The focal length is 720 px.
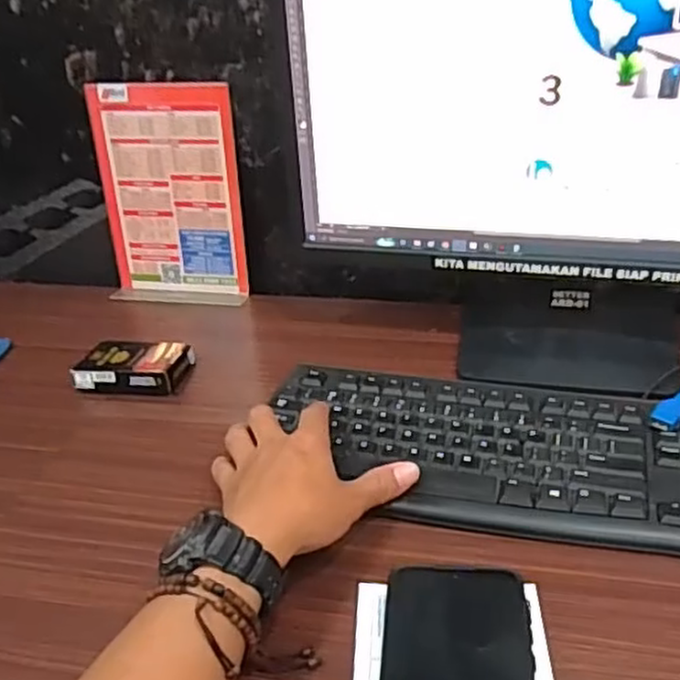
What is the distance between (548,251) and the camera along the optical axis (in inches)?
24.14

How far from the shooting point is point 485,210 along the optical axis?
0.62m

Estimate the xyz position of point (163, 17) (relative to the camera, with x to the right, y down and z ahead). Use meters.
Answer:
(-0.163, -0.296, 0.719)

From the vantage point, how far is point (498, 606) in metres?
0.39

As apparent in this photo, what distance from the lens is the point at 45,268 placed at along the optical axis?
0.92 meters

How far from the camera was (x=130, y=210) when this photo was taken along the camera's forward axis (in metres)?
0.80

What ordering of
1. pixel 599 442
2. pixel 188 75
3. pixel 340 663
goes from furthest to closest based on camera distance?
pixel 188 75 → pixel 599 442 → pixel 340 663

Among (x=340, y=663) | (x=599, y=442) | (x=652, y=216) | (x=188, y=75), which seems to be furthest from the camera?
(x=188, y=75)

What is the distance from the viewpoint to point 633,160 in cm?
56.6

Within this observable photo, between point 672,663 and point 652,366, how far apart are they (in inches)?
11.45

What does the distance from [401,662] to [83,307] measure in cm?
58.8

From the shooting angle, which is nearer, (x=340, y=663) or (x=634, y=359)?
(x=340, y=663)

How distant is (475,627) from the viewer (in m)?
0.38

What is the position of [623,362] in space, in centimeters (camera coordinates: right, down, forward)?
(24.6, 2.2, 61.5)

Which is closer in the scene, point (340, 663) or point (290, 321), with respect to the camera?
point (340, 663)

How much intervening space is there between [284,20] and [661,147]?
1.005 ft

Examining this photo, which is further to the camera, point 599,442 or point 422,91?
point 422,91

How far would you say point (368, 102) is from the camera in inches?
24.03

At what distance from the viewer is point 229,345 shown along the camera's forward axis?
2.342 feet

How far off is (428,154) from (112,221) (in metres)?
0.38

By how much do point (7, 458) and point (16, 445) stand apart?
0.049ft

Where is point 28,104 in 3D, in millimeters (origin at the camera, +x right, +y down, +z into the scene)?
(-324, -240, 800)

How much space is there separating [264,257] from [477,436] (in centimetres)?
37.2
